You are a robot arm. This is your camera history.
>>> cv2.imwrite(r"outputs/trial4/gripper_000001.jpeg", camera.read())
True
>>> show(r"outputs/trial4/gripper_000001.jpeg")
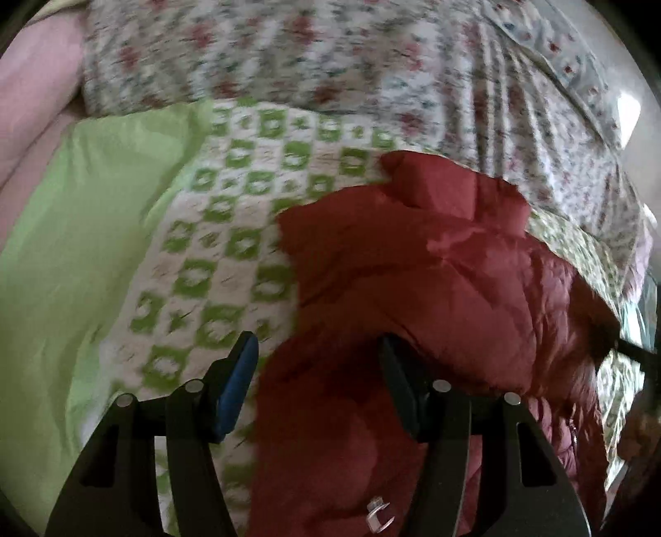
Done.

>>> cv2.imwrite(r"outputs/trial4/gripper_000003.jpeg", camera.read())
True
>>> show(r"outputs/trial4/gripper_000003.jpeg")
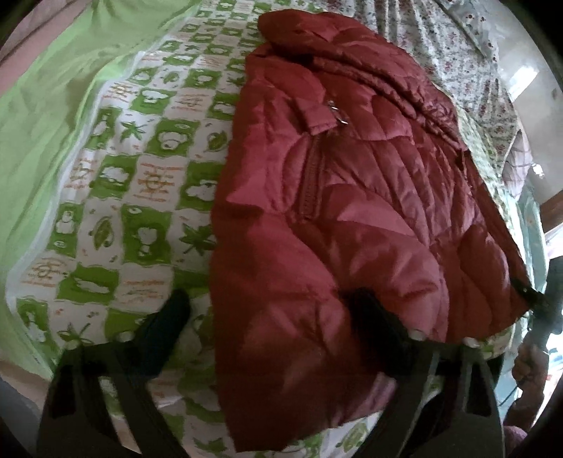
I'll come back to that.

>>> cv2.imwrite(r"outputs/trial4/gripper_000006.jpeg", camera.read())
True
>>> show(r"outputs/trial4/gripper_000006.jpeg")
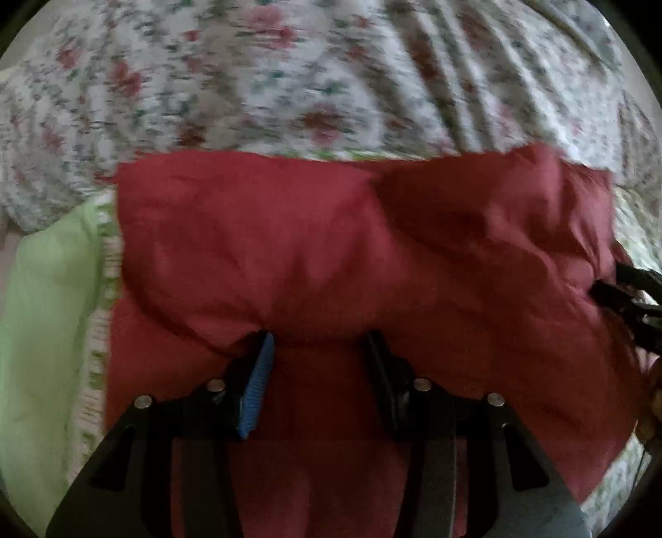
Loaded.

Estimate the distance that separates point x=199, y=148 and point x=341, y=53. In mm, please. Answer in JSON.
{"result_mm": 164}
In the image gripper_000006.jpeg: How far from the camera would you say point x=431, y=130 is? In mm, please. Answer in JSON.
{"result_mm": 222}
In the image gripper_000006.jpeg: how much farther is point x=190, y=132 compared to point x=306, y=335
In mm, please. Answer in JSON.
{"result_mm": 83}
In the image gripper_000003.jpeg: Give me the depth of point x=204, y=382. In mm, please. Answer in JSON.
{"result_mm": 94}
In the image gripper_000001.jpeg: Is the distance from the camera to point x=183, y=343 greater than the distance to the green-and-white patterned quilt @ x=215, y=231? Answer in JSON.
{"result": false}
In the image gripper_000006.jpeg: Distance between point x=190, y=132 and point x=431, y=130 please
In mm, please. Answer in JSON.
{"result_mm": 246}
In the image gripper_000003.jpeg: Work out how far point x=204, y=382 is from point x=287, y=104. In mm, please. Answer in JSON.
{"result_mm": 207}
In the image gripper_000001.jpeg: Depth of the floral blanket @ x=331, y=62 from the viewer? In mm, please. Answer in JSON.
{"result_mm": 249}
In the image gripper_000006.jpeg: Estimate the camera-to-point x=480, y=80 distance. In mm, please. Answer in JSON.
{"result_mm": 168}
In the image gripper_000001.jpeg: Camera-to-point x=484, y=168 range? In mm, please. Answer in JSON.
{"result_mm": 358}
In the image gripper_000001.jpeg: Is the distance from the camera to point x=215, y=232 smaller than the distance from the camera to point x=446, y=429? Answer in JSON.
{"result": false}
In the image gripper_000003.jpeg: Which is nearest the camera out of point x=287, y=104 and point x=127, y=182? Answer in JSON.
{"result": "point x=127, y=182"}
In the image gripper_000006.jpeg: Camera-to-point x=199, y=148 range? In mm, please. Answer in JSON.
{"result_mm": 218}
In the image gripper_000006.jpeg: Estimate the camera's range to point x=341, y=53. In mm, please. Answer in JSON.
{"result_mm": 156}
